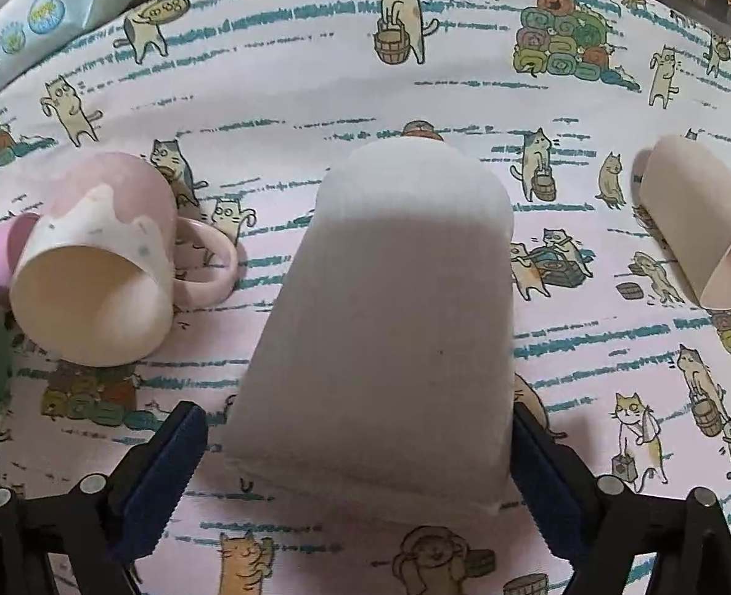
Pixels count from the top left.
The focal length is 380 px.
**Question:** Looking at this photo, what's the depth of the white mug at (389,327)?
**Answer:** 11.8 centimetres or so.

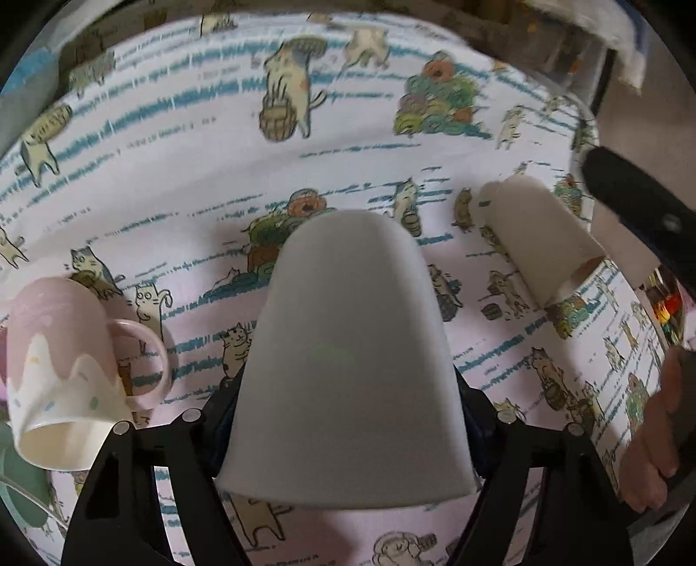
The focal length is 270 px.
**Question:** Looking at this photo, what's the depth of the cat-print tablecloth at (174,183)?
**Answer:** 11.0 centimetres or so.

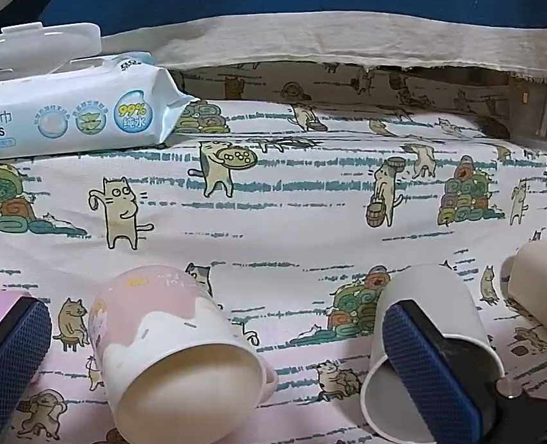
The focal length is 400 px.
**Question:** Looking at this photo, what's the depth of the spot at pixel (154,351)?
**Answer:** 16.9 centimetres or so.

